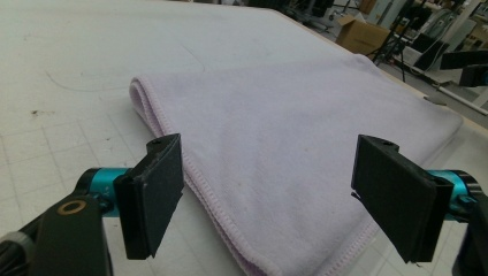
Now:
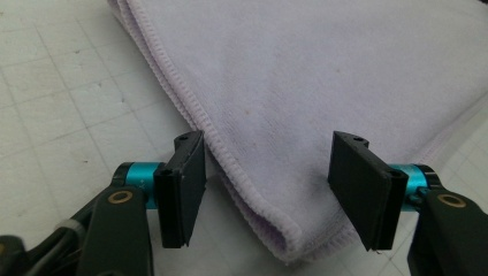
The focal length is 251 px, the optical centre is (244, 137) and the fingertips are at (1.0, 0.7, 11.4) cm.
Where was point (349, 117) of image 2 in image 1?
[316, 186]
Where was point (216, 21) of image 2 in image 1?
[214, 113]
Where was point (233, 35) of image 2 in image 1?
[226, 125]
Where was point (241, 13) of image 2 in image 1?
[231, 108]
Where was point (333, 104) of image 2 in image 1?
[305, 175]
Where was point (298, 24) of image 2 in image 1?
[275, 114]
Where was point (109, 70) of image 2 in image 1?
[132, 153]
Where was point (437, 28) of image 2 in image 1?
[381, 112]
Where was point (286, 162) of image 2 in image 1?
[270, 221]
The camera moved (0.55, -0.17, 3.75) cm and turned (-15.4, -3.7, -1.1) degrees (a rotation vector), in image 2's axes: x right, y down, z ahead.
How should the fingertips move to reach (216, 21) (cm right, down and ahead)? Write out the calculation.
Same point in image 1: (214, 113)
Lens distortion: small
With the camera's turn undone = (214, 113) rotated by (15.4, 3.7, 1.1) degrees = (230, 41)
Shift in y = 41 − 21 = 20 px
Pixels from centre = 41 − 137 = -96 px
Depth = (focal length × move down − pixels from centre × move ahead) ÷ shift = (251 × (-0.17) − (-96) × 3.75) ÷ 20 = (-42.67 − (-360)) ÷ 20 = 317.33 ÷ 20 = 15.9 cm
Right of the camera = (x − centre x) × depth ÷ focal length = (216 − 244) × 15.9 ÷ 251 = -1.8 cm
Down from the camera = (y − centre y) × depth ÷ focal length = (21 − 137) × 15.9 ÷ 251 = -7.3 cm
From the fingertips = (right, down, depth) − fingertips = (-1.8, -7.3, 15.9) − (1.0, 0.7, 11.4) = (-2.8, -8.0, 4.5) cm
Would the fingertips close on that exact spot? no
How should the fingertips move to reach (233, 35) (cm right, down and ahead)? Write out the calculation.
Same point in image 1: (226, 125)
Lens distortion: small, but the shift is too small to rely on once the turn is undone
Depth by eye ≈ 14.8 cm
Right of the camera = (x − centre x) × depth ÷ focal length = (233 − 244) × 14.8 ÷ 251 = -0.6 cm
Down from the camera = (y − centre y) × depth ÷ focal length = (35 − 137) × 14.8 ÷ 251 = -6.0 cm
From the fingertips = (right, down, depth) − fingertips = (-0.6, -6.0, 14.8) − (1.0, 0.7, 11.4) = (-1.6, -6.7, 3.4) cm
Would the fingertips close on that exact spot? no
